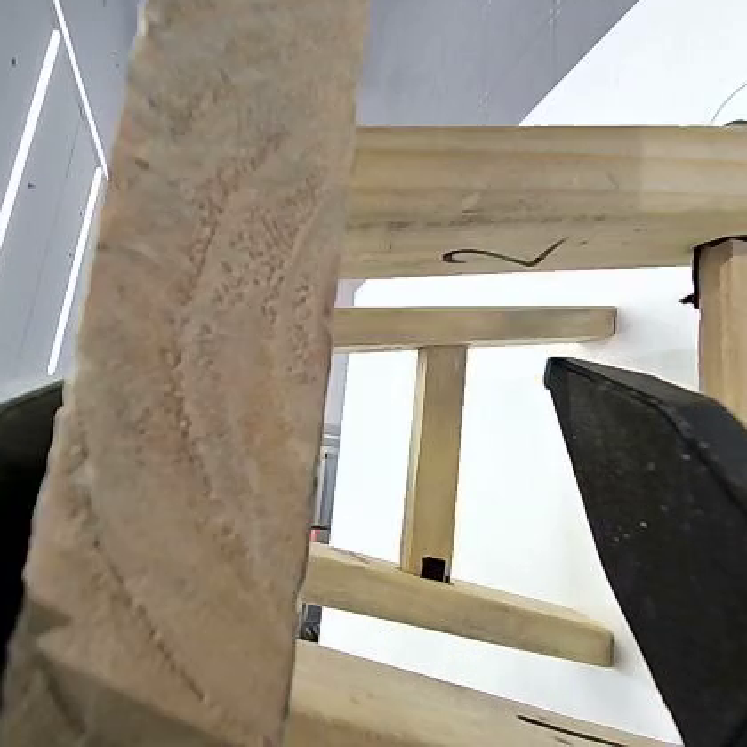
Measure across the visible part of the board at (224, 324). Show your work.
Actual size ≈ 3.1 cm
Opposite edges: (84, 306), (329, 339)
Size in the image = √((329 − 84)² + (339 − 306)²) = 247 px
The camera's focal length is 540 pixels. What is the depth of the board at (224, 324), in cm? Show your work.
Depth = focal length × actual size ÷ size in the image = 540 × 3.1 ÷ 247 = 6.8 cm
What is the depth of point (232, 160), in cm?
7.3
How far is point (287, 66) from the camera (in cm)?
6.9
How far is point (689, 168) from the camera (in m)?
0.108
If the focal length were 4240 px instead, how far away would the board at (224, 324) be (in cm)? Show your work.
Depth = focal length × actual size ÷ size in the image = 4240 × 3.1 ÷ 247 = 53.2 cm
